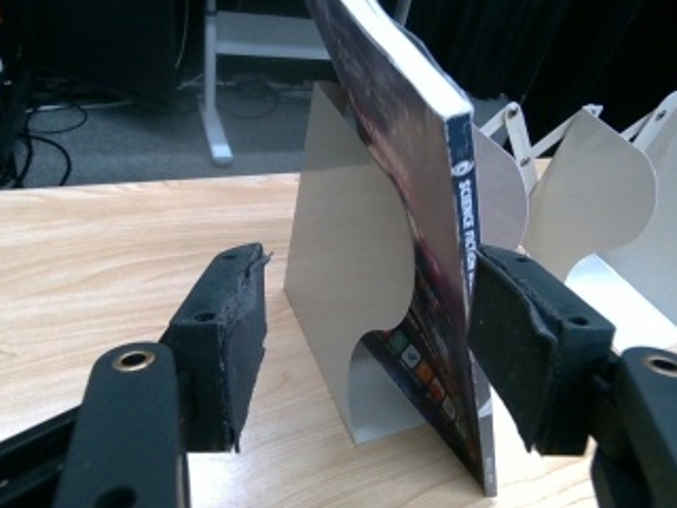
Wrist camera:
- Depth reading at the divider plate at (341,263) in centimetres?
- 26.4 centimeters
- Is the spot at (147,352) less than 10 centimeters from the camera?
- yes
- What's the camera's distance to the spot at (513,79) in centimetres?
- 255.9 centimeters
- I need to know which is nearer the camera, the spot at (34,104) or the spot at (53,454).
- the spot at (53,454)
